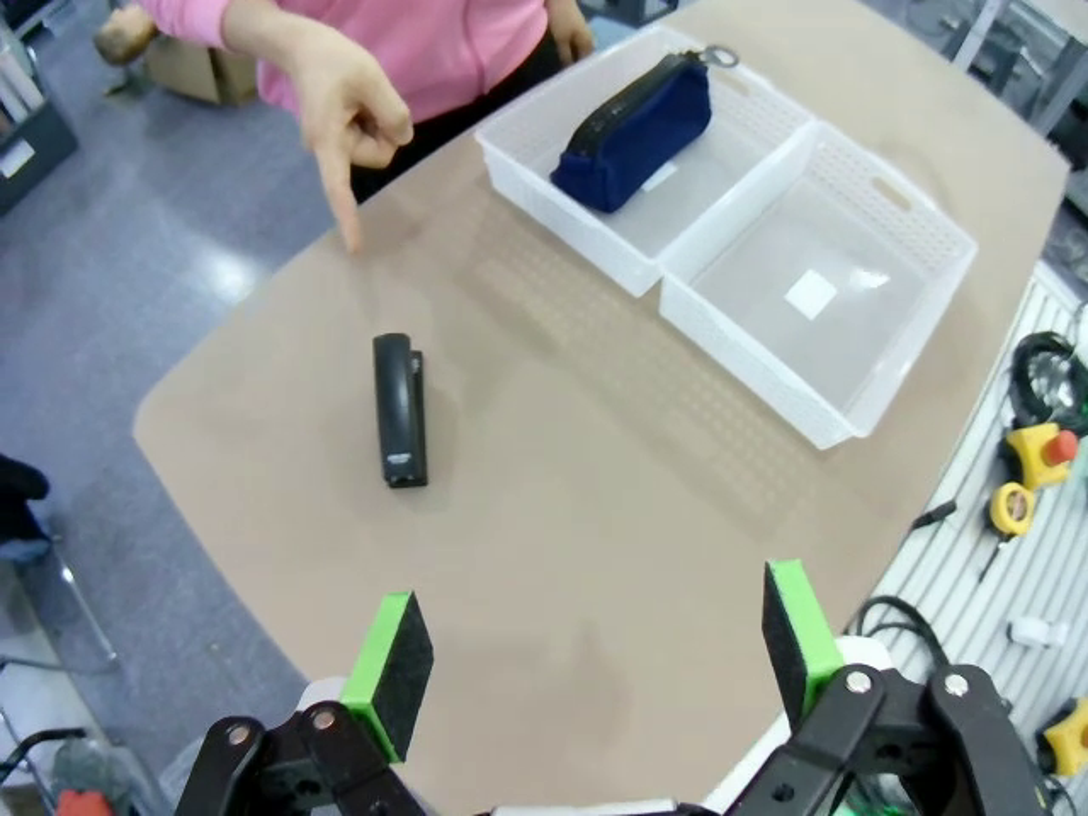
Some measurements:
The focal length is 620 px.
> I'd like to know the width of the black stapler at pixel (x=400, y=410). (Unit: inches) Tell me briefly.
1.5 in, roughly.
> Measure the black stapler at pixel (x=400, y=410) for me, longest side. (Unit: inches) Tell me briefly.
Around 4.7 in long.
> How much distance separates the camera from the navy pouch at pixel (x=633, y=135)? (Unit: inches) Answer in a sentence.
It's roughly 21.4 in from the lens.
